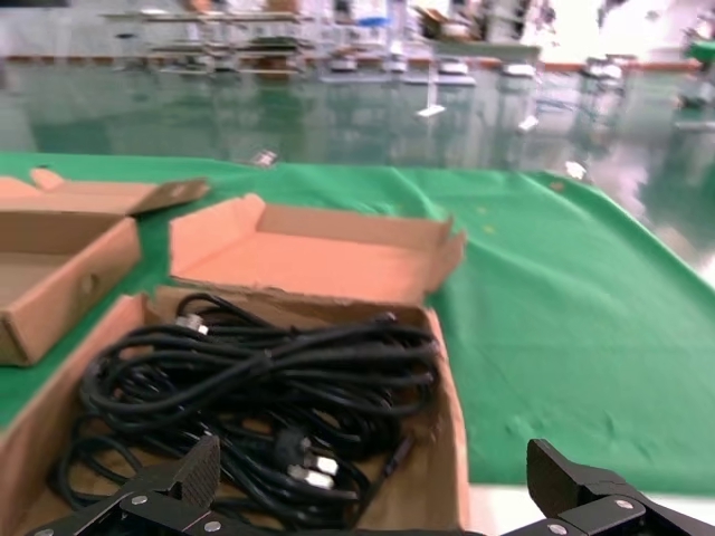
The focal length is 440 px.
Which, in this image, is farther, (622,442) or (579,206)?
(579,206)

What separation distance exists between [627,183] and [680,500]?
2.632 meters

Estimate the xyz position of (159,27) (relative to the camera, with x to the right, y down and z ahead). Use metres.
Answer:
(-2.226, -2.698, 4.805)

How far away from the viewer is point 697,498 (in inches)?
10.04

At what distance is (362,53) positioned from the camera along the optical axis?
4465mm

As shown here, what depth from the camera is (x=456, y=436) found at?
229mm

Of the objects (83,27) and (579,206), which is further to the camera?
(83,27)

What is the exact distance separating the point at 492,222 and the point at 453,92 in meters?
3.884

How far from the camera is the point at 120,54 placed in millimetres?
4993

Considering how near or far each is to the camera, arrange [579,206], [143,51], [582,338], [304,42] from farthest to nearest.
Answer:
[143,51], [304,42], [579,206], [582,338]

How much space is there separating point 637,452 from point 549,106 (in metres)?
3.963

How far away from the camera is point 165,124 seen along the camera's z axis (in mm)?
3476

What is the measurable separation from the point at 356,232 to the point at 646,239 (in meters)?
0.336

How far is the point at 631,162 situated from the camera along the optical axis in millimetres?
2692

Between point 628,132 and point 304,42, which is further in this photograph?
point 304,42

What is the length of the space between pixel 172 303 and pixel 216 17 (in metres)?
5.086

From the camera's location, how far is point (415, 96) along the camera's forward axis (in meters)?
3.976

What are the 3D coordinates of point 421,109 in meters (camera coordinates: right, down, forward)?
(0.515, -1.333, 3.631)

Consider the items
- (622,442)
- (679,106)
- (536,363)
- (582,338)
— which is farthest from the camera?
(679,106)

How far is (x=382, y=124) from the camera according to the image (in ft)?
10.985

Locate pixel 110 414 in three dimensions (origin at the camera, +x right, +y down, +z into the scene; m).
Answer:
(-0.150, 0.087, 0.261)

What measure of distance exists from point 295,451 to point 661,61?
546.3cm

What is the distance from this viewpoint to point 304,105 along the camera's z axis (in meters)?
3.827
